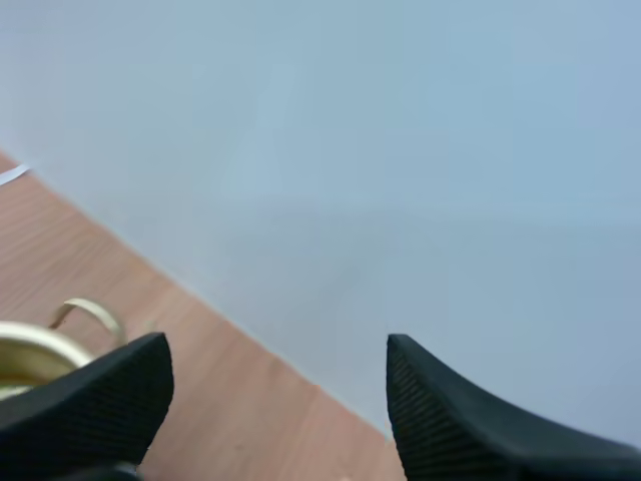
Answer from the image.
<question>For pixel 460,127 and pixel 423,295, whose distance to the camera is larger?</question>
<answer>Pixel 423,295</answer>
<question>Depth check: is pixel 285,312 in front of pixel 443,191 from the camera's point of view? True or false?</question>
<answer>False</answer>
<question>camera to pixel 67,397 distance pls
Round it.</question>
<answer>0.07 metres</answer>
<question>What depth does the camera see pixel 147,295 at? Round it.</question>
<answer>0.39 metres</answer>
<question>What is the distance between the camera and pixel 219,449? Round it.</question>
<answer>0.33 metres</answer>
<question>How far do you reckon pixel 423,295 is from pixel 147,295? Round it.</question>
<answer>0.27 metres</answer>
